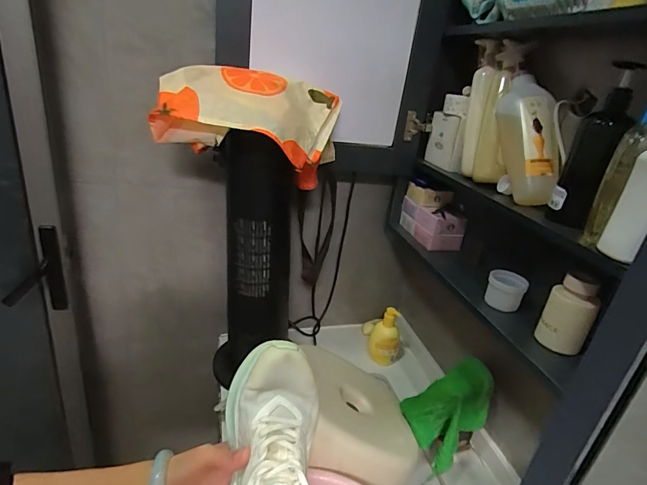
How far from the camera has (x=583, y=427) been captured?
145mm

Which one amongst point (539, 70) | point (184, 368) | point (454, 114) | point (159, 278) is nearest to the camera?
point (539, 70)

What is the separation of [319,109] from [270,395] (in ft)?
1.647

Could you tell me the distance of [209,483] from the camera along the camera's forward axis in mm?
433

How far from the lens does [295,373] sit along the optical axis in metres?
0.435

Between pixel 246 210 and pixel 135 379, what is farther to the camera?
pixel 135 379

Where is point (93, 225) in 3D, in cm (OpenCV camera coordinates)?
(-52.1, -3.9, 88.6)

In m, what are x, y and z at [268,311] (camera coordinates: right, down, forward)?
(-0.117, 0.147, 0.837)

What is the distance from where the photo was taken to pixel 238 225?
0.785m

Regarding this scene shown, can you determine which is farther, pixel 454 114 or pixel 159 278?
pixel 159 278

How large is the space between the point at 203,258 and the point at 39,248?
33.5 cm

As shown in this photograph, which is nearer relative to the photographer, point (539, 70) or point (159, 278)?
point (539, 70)

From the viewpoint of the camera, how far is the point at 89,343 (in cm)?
95.1

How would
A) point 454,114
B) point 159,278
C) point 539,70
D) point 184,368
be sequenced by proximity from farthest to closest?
point 184,368
point 159,278
point 454,114
point 539,70

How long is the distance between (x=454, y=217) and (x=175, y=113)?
58.8cm

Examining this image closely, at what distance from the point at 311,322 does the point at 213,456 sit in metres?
0.725

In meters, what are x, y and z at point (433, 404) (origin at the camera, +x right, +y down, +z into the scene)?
(0.199, 0.294, 0.710)

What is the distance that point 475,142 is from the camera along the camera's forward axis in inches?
28.73

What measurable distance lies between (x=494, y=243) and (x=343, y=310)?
0.518 meters

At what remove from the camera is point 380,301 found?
1.135 metres

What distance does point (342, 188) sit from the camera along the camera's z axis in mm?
950

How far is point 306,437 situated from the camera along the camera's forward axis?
1.401 ft

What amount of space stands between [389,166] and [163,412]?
0.894 metres
